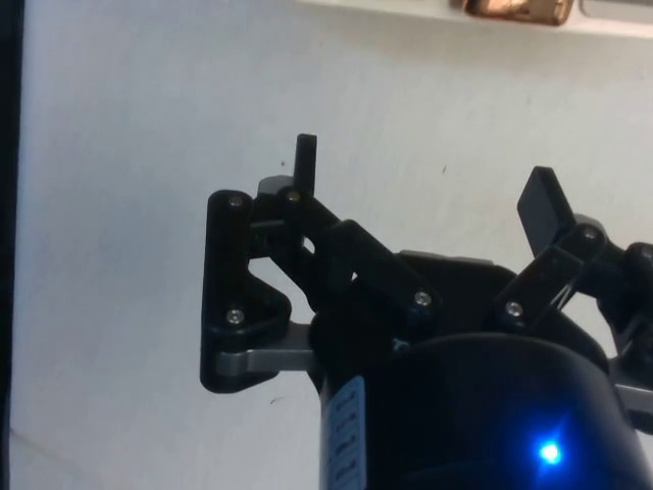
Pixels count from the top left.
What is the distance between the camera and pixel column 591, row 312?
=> 506 millimetres.
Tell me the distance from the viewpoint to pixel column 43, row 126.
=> 429 millimetres.
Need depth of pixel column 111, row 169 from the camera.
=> 444 millimetres.
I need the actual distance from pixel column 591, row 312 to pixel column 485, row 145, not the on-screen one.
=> 175 millimetres.
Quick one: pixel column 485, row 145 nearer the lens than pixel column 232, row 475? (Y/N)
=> Y.
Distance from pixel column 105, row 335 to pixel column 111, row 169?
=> 146 millimetres.
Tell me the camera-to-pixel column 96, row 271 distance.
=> 483 millimetres.
